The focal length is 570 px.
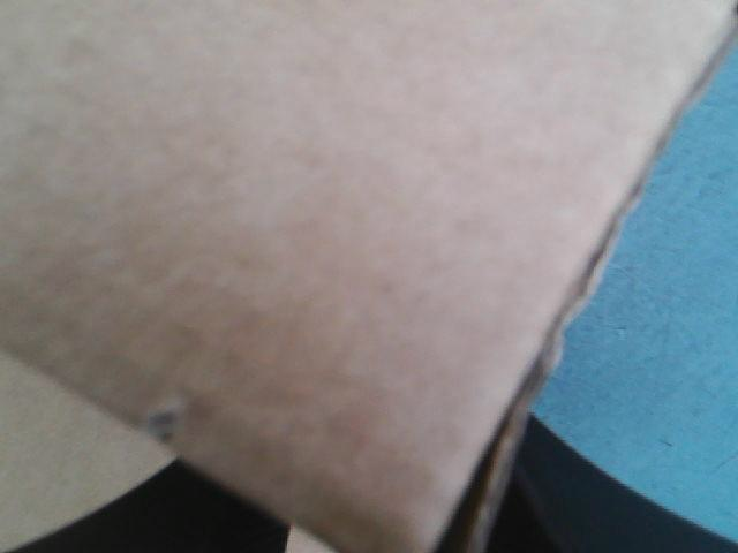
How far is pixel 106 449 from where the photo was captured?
25.5 cm

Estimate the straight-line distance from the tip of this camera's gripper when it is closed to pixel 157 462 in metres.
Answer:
0.174

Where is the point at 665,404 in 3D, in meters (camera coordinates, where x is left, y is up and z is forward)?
(-0.122, -0.064, 0.235)

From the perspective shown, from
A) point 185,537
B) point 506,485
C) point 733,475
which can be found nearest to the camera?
point 185,537

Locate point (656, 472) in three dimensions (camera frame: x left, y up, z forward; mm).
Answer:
(-118, -91, 235)

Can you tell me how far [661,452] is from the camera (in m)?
0.235

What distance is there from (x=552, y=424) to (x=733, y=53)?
169mm

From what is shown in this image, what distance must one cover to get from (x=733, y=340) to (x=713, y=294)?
0.066ft

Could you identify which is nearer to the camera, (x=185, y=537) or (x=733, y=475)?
(x=185, y=537)

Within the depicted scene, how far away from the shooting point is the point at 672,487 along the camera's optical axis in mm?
234

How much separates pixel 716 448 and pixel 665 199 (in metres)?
0.103

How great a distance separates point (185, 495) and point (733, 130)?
0.811 feet

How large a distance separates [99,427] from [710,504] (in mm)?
260

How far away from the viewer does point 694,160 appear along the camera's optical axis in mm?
234

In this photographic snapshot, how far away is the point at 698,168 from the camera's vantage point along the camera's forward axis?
234 millimetres

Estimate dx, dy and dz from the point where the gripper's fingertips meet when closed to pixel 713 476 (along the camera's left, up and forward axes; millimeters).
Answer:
(-138, -60, 110)

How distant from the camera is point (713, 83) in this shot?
9.18 inches

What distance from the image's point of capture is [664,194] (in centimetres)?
23.6

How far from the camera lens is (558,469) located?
80 mm

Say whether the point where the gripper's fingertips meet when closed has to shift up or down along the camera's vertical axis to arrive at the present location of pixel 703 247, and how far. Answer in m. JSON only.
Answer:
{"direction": "up", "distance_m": 0.033}

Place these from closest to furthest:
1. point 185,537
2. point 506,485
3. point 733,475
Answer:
1. point 185,537
2. point 506,485
3. point 733,475

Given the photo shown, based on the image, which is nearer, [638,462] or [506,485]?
[506,485]

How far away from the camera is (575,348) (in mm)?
240

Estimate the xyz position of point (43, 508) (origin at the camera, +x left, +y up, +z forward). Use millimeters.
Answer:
(146, -117, 258)

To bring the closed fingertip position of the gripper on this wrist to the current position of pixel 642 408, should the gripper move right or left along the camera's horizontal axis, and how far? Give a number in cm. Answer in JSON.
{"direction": "right", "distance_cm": 11.2}

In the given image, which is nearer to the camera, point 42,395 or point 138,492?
point 138,492

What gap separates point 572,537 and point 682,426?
207 mm
